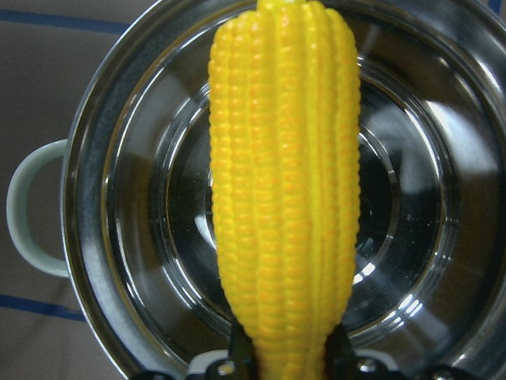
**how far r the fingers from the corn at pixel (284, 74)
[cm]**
10.3 centimetres

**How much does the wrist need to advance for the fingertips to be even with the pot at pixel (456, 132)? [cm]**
8.3 centimetres

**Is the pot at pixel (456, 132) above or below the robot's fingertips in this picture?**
above

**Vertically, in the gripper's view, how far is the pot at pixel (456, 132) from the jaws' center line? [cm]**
8.6 centimetres up

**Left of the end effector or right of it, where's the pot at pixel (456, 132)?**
right

